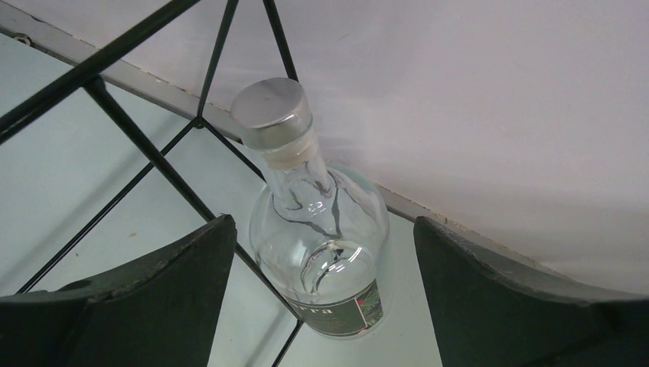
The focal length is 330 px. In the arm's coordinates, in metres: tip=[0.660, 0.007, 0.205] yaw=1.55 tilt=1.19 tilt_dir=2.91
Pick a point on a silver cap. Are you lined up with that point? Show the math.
Silver cap: at (271, 112)
Spot straight below the gripper: (288, 232)
Error right in the picture ≈ -0.030 m
Error up in the picture ≈ 0.041 m
Picture right, in the arm's axes = (cos(yaw), sin(yaw)) = (cos(1.55), sin(1.55)) = (0.021, 1.000)
Picture up, in the arm's axes = (-sin(yaw), cos(yaw)) = (-1.000, 0.021)
Move = error right × picture right + error up × picture up = -0.030 × (0.021, 1.000) + 0.041 × (-1.000, 0.021) = (-0.042, -0.029) m
New position = tip + move = (0.660, 0.007) + (-0.042, -0.029) = (0.618, -0.022) m
Distance to move = √((-0.042)² + (-0.029)²) = 0.051 m
Lined up (within 0.02 m)? 0.051 ≥ 0.02, so no
